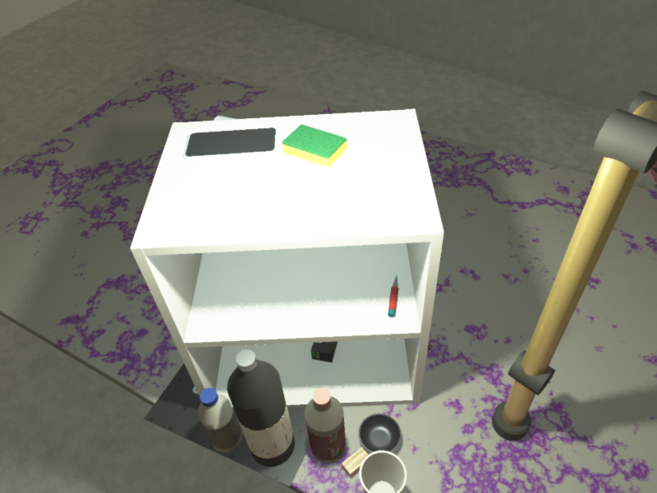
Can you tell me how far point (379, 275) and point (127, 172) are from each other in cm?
104.3

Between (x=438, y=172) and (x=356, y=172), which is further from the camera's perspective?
(x=438, y=172)

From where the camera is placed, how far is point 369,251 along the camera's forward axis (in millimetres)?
1037

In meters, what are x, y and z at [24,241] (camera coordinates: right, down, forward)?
(-0.849, -0.013, 1.483)

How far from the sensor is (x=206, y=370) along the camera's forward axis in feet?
3.431

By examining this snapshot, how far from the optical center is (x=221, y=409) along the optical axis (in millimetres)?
947

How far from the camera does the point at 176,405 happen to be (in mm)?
1108

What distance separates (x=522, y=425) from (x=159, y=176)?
794 millimetres

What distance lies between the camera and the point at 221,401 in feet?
3.120

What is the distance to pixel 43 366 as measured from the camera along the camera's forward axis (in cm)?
227.3

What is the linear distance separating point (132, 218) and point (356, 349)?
78.2cm

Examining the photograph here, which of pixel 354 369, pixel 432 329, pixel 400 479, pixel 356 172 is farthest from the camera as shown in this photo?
pixel 432 329

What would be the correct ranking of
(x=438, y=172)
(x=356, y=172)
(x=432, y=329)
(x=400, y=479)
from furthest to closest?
(x=438, y=172) → (x=432, y=329) → (x=400, y=479) → (x=356, y=172)

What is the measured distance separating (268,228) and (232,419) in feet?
1.385

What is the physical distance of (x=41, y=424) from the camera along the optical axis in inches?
82.23

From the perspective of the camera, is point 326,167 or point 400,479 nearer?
point 326,167

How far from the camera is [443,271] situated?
4.335 ft

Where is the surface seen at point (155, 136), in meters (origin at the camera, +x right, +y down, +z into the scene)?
(-0.588, -0.373, 1.810)

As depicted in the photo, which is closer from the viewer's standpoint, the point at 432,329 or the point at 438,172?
the point at 432,329

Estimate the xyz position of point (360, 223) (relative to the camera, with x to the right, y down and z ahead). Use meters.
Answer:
(0.046, -0.033, 0.753)

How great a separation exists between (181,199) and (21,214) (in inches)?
39.88

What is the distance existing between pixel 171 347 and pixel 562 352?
86.4cm

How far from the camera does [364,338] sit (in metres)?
0.911
